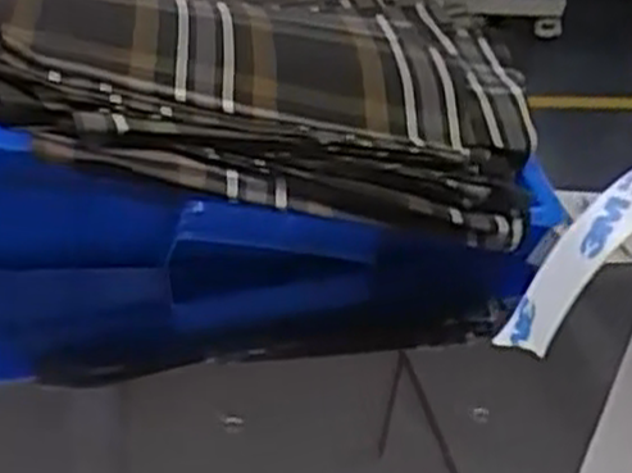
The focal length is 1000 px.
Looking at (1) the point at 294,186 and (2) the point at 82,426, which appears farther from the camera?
(2) the point at 82,426

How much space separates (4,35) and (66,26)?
4.3 centimetres

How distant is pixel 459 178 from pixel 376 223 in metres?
0.054

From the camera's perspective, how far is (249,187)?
0.516 meters

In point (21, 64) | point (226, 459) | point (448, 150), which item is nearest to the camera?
point (21, 64)

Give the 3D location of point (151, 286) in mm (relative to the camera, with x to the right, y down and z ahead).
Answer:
(-92, 28, 553)

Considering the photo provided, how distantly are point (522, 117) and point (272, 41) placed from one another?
0.160 meters

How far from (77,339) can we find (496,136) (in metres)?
0.279

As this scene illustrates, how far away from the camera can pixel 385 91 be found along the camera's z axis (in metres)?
0.590

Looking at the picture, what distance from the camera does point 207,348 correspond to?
1.903 ft

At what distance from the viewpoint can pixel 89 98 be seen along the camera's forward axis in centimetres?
49.6

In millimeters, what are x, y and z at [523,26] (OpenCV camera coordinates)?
(566, -574, 2766)

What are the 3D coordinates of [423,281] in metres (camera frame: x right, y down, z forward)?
(0.061, 0.025, 0.571)

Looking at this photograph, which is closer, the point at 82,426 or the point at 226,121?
the point at 226,121

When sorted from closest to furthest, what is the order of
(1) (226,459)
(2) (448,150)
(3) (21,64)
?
(3) (21,64) < (2) (448,150) < (1) (226,459)

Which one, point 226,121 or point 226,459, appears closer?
point 226,121

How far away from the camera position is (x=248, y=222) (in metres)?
0.532

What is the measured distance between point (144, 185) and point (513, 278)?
0.712 feet

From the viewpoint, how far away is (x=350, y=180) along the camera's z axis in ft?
1.740

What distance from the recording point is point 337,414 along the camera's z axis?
608mm

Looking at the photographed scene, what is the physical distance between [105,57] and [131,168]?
0.261 ft

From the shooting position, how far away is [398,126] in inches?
22.62

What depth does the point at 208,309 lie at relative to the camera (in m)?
0.569
